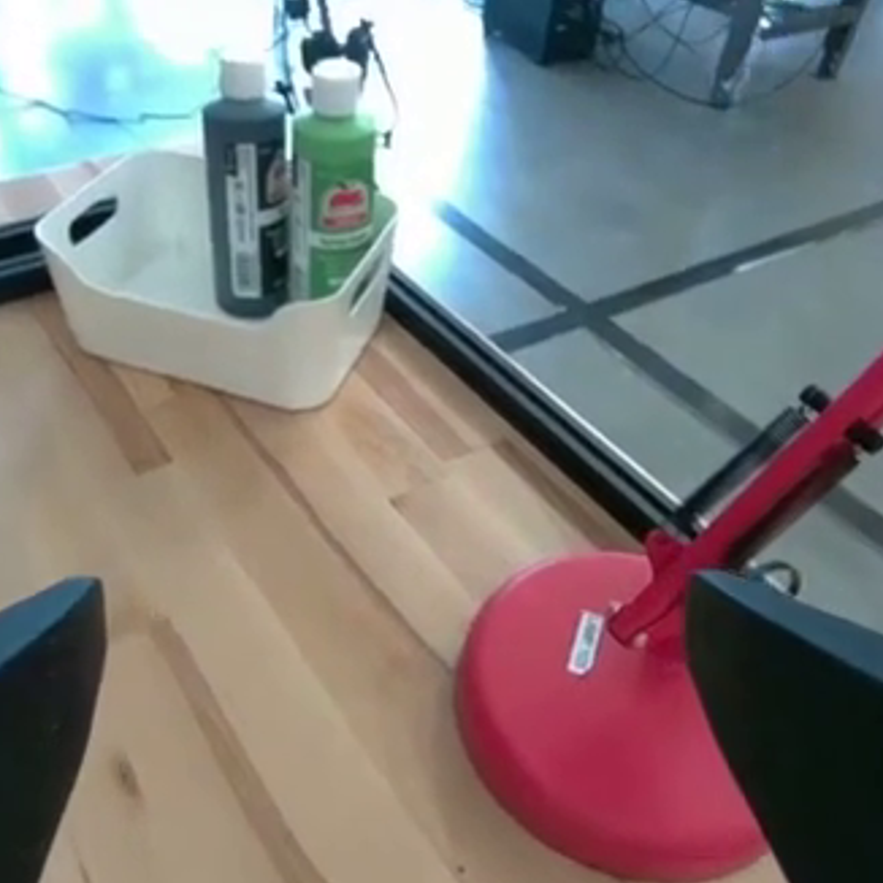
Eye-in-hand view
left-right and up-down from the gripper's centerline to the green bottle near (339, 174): left by 1 centimeter, up by 4 centimeters
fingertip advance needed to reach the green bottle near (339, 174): 43 centimeters
